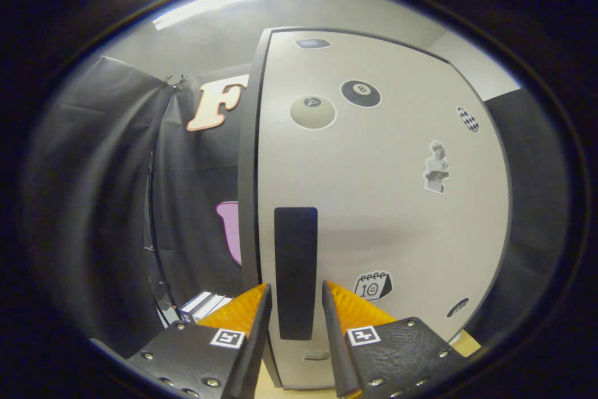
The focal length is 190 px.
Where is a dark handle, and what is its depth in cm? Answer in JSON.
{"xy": [295, 271], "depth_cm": 14.7}
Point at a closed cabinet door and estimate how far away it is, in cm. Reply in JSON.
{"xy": [385, 226], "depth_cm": 15.0}
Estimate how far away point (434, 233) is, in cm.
14.9
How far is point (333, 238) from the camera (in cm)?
15.1
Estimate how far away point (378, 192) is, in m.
0.148
